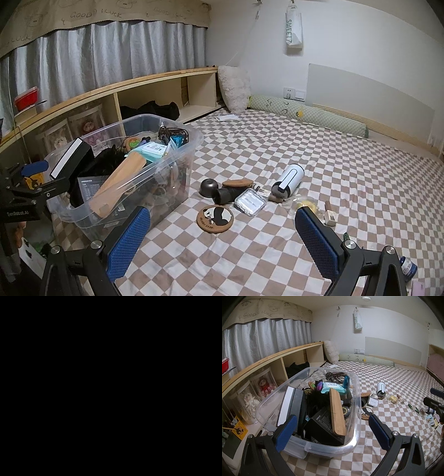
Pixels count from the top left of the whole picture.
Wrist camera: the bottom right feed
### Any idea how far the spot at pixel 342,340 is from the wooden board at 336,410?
129.1 cm.

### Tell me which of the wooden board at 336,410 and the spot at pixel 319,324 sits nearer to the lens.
The wooden board at 336,410.

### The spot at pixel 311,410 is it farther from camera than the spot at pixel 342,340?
No.

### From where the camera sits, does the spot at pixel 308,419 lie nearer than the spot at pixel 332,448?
No.

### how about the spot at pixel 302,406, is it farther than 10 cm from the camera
Yes.

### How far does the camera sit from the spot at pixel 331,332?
113.8 cm.

